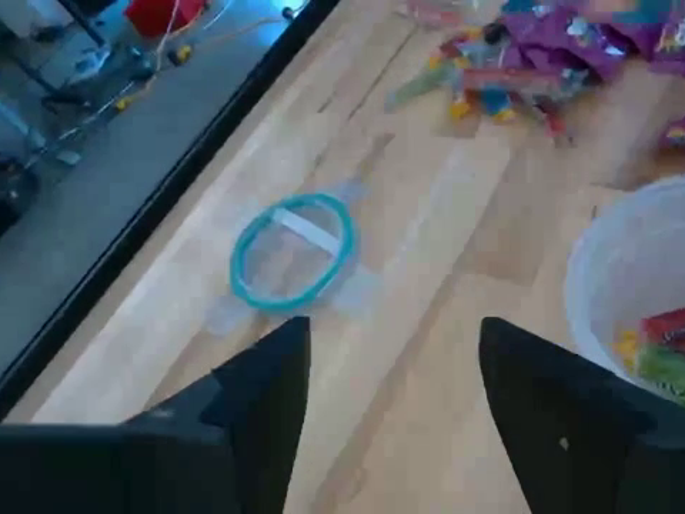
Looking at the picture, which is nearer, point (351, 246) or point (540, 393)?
point (540, 393)

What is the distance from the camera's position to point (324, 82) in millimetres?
477

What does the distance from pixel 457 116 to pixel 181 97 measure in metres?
2.141

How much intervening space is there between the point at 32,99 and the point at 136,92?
600mm

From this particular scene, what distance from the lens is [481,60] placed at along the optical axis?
1.244 feet

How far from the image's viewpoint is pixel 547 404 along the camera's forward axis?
0.074 metres

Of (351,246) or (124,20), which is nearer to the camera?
(351,246)

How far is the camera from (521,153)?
1.066 ft

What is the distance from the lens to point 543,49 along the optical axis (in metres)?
0.342

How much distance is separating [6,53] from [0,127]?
1.418 ft

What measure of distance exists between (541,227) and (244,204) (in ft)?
0.809

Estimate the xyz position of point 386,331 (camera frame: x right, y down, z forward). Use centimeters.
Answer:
(2.7, 4.7, 28.7)

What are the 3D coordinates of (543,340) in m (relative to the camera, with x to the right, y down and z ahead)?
(0.039, 0.016, 0.089)

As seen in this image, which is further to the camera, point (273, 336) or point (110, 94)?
point (110, 94)

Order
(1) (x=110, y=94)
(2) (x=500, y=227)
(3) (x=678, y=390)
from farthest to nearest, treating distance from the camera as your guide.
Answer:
1. (1) (x=110, y=94)
2. (2) (x=500, y=227)
3. (3) (x=678, y=390)

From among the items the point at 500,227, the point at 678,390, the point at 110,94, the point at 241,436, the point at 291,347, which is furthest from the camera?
the point at 110,94

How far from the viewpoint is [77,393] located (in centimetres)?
36.3

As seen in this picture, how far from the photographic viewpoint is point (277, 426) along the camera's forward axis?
0.257 ft

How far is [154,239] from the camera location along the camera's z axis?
1.432ft

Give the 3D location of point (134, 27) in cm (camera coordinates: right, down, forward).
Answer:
(-122.1, -134.7, 270.6)

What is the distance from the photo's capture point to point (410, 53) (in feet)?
1.458

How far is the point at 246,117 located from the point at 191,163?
79 millimetres

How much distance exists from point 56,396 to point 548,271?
38.2cm
